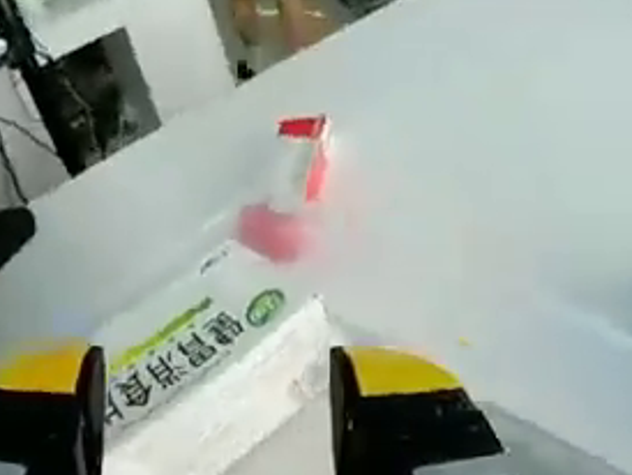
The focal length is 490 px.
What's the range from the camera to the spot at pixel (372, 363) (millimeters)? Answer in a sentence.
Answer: Along the camera's viewing axis, the spot at pixel (372, 363) is 102 millimeters out.
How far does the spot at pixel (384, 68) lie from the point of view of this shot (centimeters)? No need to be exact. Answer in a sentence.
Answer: The spot at pixel (384, 68) has a depth from the camera of 49 centimeters.
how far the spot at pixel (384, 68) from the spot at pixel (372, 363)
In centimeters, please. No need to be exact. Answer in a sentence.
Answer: The spot at pixel (384, 68) and the spot at pixel (372, 363) are 44 centimeters apart.
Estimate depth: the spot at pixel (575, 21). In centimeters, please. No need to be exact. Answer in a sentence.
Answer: The spot at pixel (575, 21) has a depth from the camera of 51 centimeters.
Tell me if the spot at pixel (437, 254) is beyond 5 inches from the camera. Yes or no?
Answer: Yes.
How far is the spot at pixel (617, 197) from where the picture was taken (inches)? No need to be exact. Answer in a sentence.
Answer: From the lens, the spot at pixel (617, 197) is about 11 inches away.
